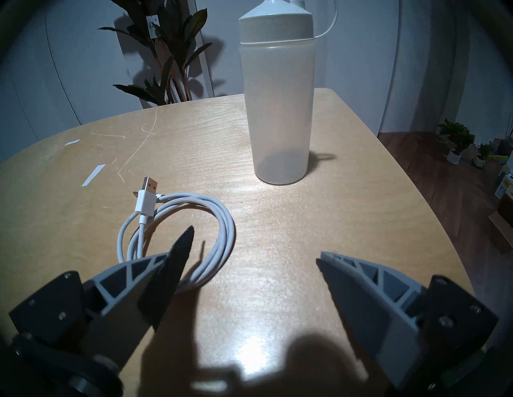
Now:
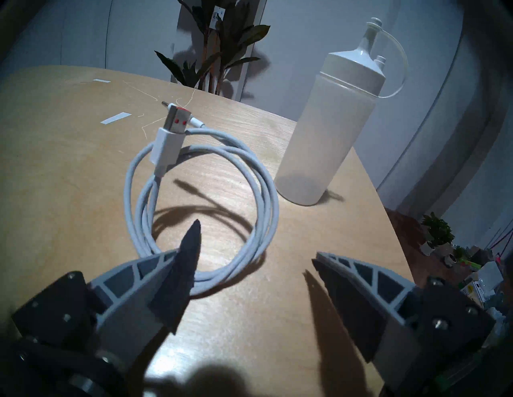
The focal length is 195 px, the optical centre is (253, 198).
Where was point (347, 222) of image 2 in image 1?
[345, 180]
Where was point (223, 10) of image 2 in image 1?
[155, 16]
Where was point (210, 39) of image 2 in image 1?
[157, 48]
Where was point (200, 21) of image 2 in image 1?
[141, 37]
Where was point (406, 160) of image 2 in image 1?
[399, 77]
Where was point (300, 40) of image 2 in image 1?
[243, 7]
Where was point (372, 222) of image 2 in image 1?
[374, 168]
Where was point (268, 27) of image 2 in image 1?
[205, 11]
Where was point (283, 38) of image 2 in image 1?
[226, 13]
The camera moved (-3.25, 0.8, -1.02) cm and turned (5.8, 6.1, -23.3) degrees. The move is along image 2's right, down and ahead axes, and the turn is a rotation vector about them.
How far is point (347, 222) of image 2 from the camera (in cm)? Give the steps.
Match in image 1: (345, 180)
Lens distortion: small
Without the rotation = (345, 180) rotated by (-5.8, -6.1, 23.3) degrees = (317, 232)
Disparity in x = 317 - 347 = -30 px
Pixels from centre = 317 - 253 = 64 px
Depth = (focal length * move right - pixels from centre * move ahead) / disparity = (195 * (-3.25) - 64 * (-1.02)) / (-30) = (-633.75 - (-65.28)) / (-30) = -568.47 / (-30) = 18.9 cm
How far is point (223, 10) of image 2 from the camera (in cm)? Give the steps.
Match in image 1: (155, 16)
Lens distortion: too large to triangulate
Depth by eye: about 90.0 cm
